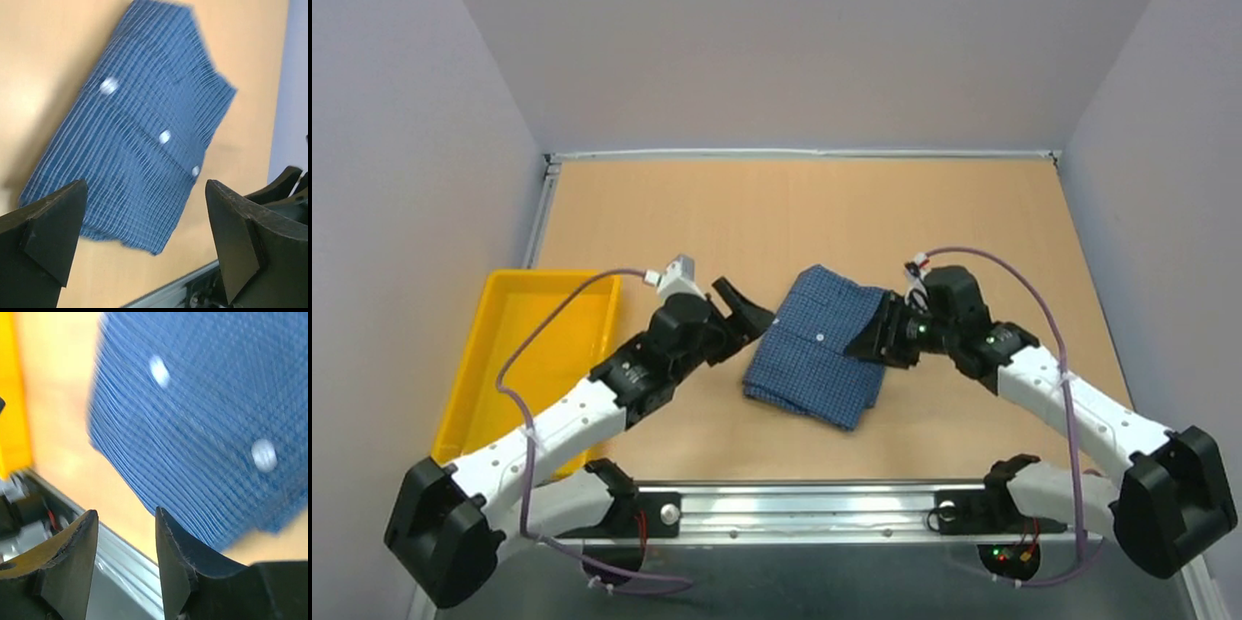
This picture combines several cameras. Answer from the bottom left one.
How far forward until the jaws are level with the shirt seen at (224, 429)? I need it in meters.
0.052 m
